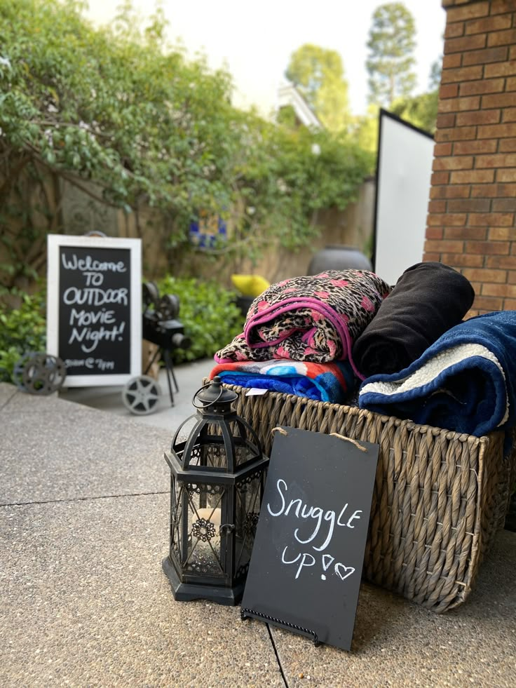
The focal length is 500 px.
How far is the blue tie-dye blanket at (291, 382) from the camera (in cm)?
120.0
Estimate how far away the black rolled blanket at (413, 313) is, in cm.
116.5
